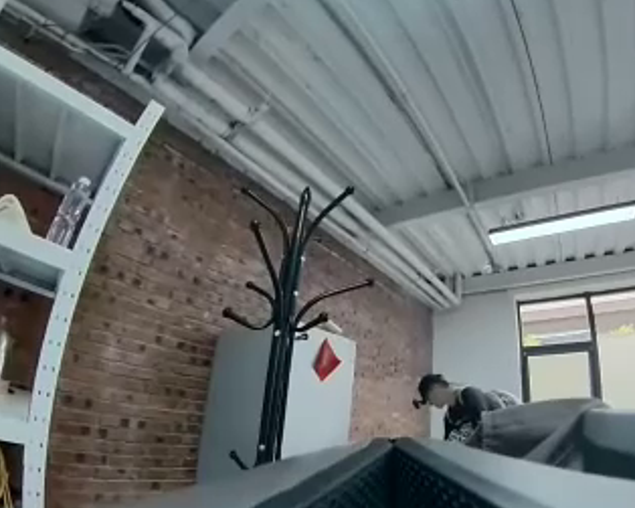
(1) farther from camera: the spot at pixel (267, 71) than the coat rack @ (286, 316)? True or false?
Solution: True
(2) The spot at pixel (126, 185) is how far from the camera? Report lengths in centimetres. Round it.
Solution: 142 cm or so.
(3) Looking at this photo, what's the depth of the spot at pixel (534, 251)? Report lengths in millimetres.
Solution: Roughly 2874 mm from the viewpoint.
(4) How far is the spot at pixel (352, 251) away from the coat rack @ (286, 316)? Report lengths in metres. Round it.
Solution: Around 2.14 m.
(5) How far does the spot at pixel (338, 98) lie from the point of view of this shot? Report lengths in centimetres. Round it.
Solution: Close to 179 cm.
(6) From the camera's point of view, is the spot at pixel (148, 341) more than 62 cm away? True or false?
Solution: True
